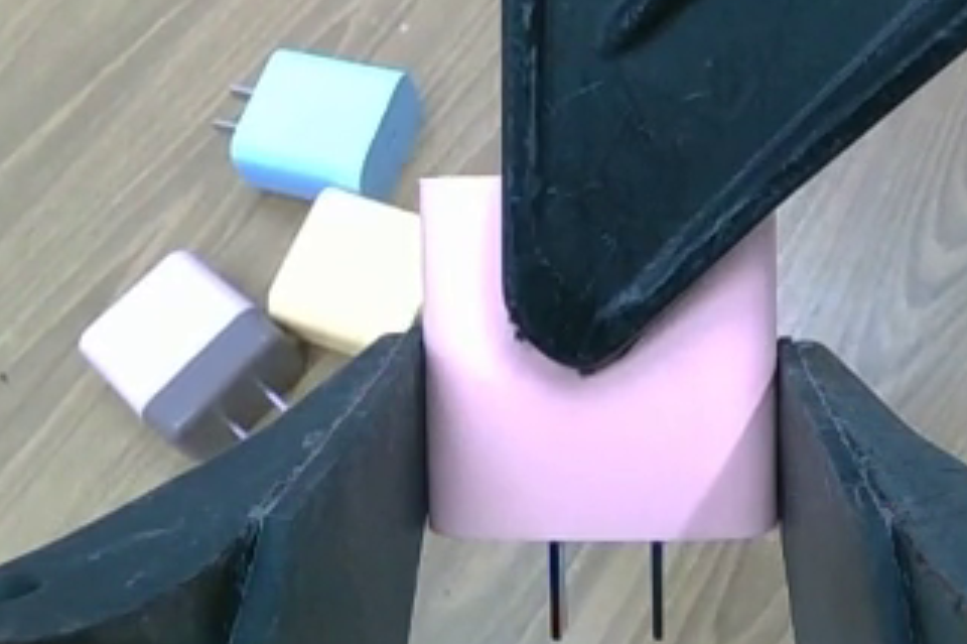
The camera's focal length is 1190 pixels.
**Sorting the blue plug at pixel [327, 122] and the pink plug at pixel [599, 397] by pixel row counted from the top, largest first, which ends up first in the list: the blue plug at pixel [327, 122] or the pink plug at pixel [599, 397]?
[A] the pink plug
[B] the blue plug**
A

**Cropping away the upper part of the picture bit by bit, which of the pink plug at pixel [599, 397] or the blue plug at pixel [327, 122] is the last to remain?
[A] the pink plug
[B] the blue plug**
A

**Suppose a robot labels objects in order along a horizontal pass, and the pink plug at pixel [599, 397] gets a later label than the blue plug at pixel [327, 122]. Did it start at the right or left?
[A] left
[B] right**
A

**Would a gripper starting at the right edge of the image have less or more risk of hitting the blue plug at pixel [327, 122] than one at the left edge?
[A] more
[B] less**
B

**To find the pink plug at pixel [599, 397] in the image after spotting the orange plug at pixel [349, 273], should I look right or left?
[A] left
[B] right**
B

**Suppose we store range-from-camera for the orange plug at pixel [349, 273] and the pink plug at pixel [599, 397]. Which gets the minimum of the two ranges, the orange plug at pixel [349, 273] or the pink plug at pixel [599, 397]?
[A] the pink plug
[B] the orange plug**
A

